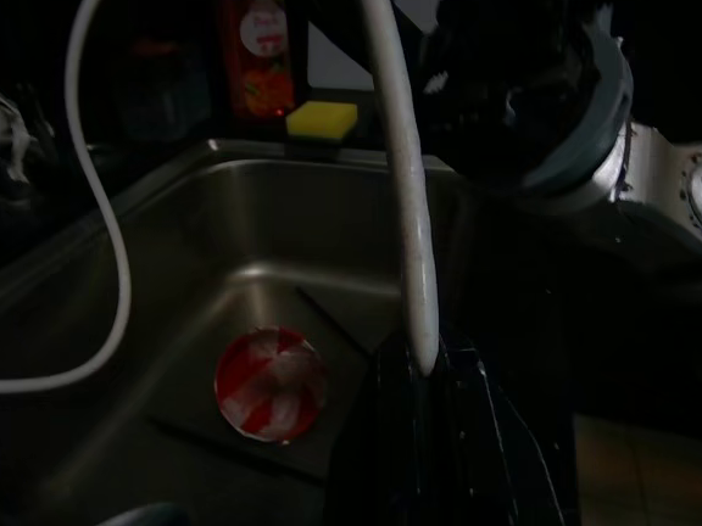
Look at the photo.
Prompt: What depth would a depth sensor at the camera report for the surface at 43,197? Use a full sentence.
Response: From the lens, the surface at 43,197 is about 0.500 m away.

Prompt: What's the z-distance of the surface at 9,286 from the camera? Use a full sentence.
Response: From where the picture was taken, the surface at 9,286 is about 0.433 m away.

Prompt: Is the surface at 254,318 at less than 0.3 m from the camera? Reply YES or NO.
Response: NO

Prompt: how far away is the surface at 251,32 from the camera in this shot
Use a full sentence.
Response: Along the camera's viewing axis, the surface at 251,32 is 0.660 m out.

